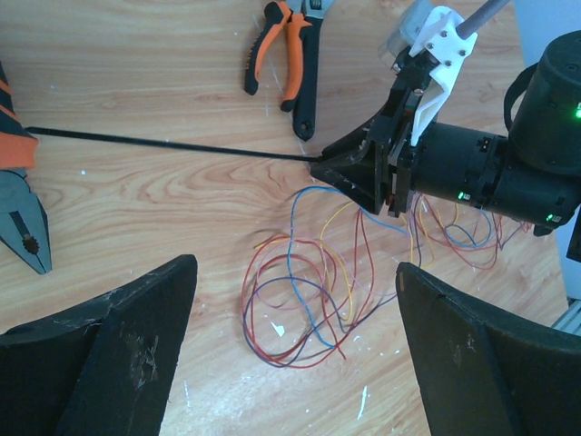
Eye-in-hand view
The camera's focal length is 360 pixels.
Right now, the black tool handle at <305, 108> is twenty-four centimetres from the gripper tips.
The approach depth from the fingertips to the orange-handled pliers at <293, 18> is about twenty-eight centimetres.
